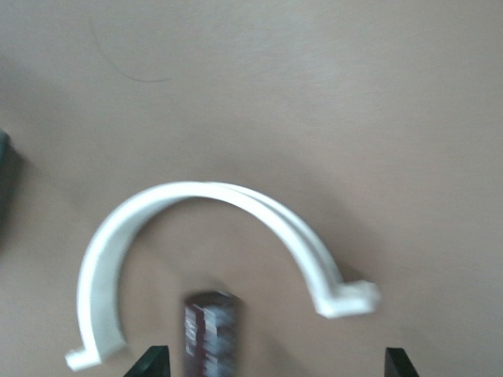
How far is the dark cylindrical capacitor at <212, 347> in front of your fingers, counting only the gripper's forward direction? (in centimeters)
Close to 4.3 centimeters.
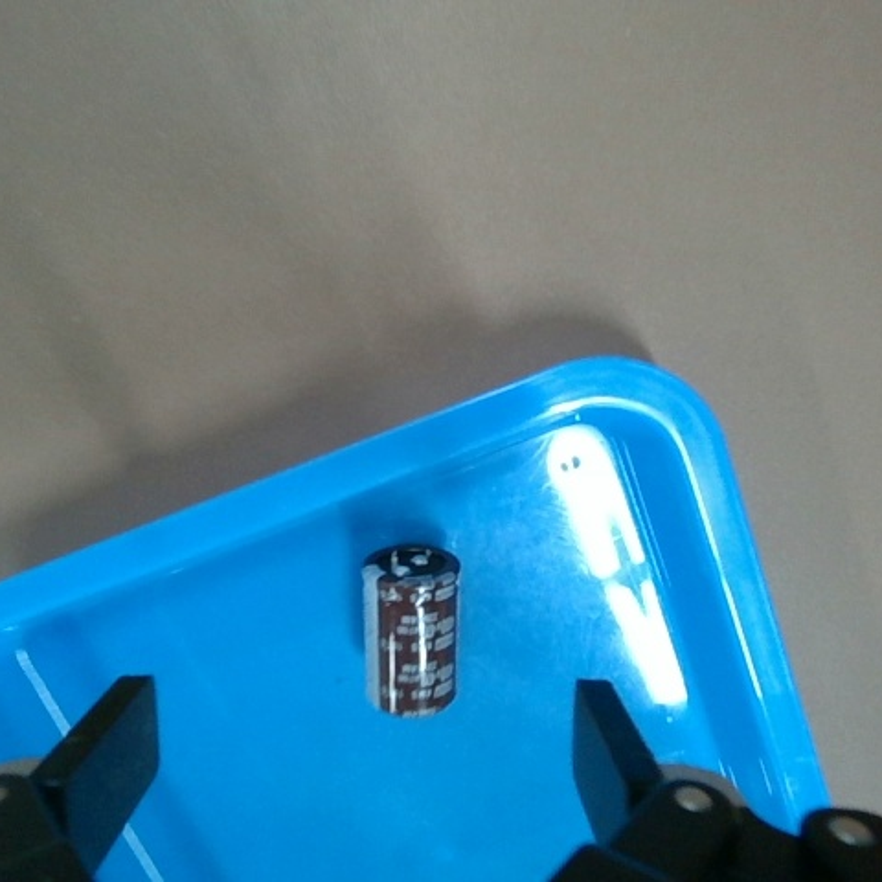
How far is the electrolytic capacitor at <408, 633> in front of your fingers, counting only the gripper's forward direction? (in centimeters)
Close to 4.5 centimeters.
